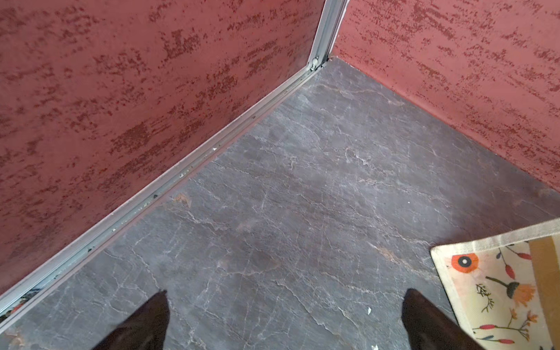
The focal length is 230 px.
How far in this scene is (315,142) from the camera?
34.3cm

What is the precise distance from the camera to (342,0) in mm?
417

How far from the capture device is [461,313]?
0.247 metres

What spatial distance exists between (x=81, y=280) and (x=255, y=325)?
0.154 m

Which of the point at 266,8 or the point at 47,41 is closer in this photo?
the point at 47,41

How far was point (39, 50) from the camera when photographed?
0.488 ft

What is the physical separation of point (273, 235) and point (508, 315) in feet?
0.760

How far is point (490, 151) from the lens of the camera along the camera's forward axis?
410 millimetres

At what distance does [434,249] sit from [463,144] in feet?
0.767

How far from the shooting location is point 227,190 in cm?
27.6

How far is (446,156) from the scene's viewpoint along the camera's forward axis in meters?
0.381

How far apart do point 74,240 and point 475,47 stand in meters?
0.607

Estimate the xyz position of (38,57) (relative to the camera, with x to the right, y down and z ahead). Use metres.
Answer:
(-0.153, -0.070, 0.150)

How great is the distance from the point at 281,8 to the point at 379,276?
1.151ft

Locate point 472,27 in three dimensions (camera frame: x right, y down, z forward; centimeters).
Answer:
(30.1, -21.6, 35.5)

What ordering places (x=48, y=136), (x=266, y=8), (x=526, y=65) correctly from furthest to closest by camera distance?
(x=526, y=65), (x=266, y=8), (x=48, y=136)

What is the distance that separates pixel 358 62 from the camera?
0.494 metres

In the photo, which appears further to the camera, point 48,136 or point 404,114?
point 404,114

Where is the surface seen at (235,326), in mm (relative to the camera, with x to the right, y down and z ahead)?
(-39, 124, 209)

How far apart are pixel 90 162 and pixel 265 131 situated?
198 millimetres

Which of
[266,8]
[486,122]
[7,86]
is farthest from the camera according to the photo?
[486,122]

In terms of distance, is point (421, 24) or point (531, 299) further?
point (421, 24)

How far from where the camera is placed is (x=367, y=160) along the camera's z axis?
344mm
